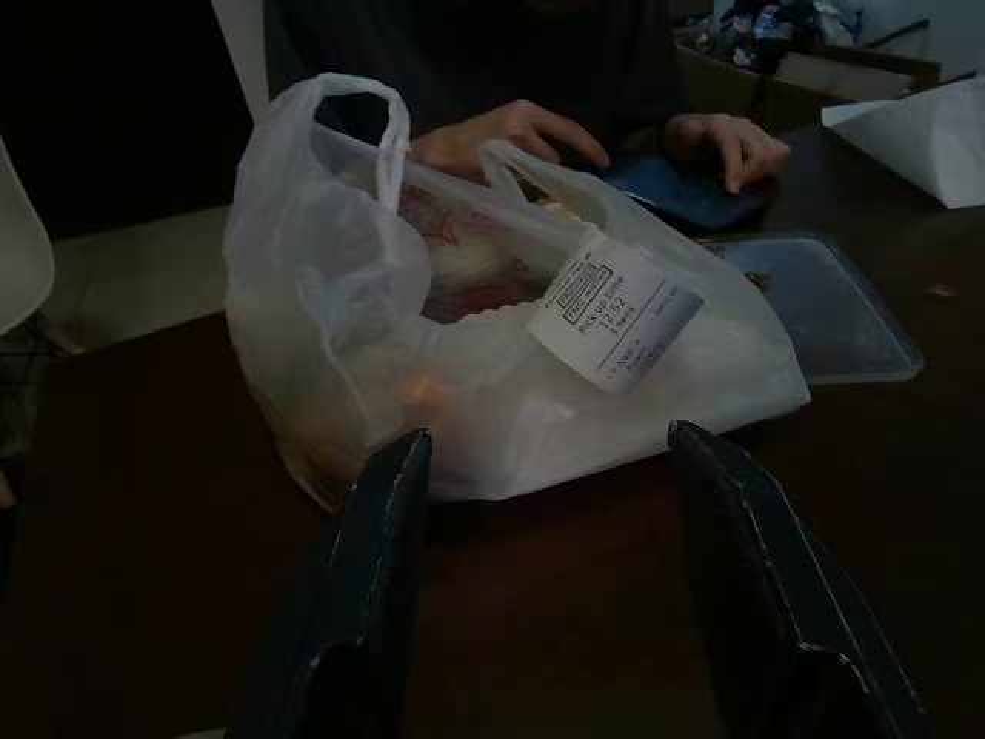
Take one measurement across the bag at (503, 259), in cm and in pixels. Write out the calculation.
True size ≈ 20.9 cm
Opposite edges: (232, 341), (651, 215)
Size in the image = √((651 − 232)² + (341 − 215)²) = 438 px
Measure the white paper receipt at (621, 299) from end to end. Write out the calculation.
True size ≈ 5.1 cm
Opposite edges: (570, 365), (651, 262)
Size in the image = √((651 − 570)² + (365 − 262)²) = 131 px
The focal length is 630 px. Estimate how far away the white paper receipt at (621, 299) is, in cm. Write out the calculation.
Distance = focal length × true size / size in the image = 630 × 5.1 / 131 = 24.5 cm
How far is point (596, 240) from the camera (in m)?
0.27
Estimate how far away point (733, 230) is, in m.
0.47
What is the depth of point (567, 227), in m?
0.32
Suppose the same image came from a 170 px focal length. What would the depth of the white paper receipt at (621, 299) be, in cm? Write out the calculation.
Distance = focal length × true size / size in the image = 170 × 5.1 / 131 = 6.6 cm
